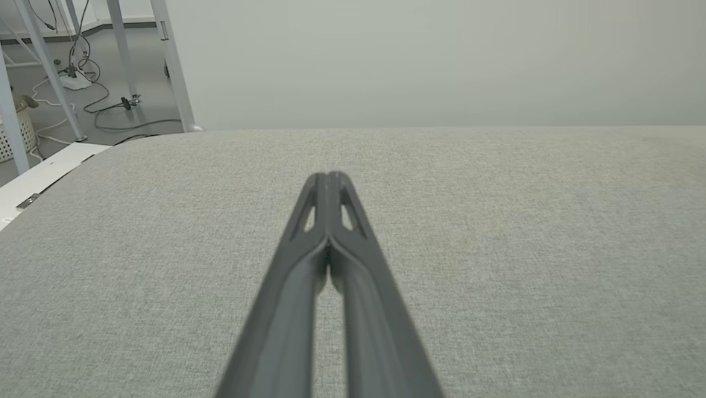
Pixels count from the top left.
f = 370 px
**Question:** How distant is the spot at pixel (x=13, y=48) from the spot at pixel (x=126, y=334) in cm?
**Answer:** 307.6

**Question:** Check whether the distance from the camera to the spot at pixel (x=40, y=231) exceeds 50 centimeters. Yes or no?
**Answer:** no

**Question:** Quick one: how much further out is the spot at pixel (x=481, y=28) than the spot at pixel (x=126, y=334) in cm?
**Answer:** 36.1

**Question:** How far from the camera would you say the spot at pixel (x=233, y=187) is in cm?
**Answer:** 35.0

